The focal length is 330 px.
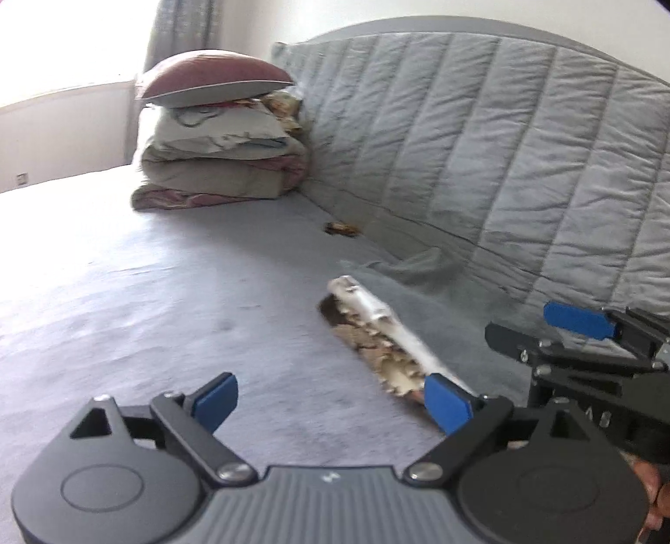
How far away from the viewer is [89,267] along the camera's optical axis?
534 millimetres

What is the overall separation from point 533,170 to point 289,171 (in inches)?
28.91

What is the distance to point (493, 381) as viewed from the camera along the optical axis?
0.307 meters

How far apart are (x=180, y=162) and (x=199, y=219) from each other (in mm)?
181

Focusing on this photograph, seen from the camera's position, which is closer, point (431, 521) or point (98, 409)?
point (431, 521)

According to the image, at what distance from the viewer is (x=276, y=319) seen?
0.502 metres

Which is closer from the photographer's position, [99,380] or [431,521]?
[431,521]

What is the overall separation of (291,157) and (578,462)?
104.2 cm

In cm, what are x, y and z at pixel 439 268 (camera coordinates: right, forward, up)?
(17.5, 52.7, 0.8)

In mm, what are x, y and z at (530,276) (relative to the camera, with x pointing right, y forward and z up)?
(353, 514, -2)

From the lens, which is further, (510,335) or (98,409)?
(510,335)

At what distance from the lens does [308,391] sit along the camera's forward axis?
38.7 centimetres

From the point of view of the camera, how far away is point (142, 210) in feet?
2.691

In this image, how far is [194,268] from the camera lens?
596mm

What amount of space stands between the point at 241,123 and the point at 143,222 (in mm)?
375

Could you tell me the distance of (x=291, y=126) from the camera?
1.066 metres

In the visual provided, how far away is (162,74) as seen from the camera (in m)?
0.636
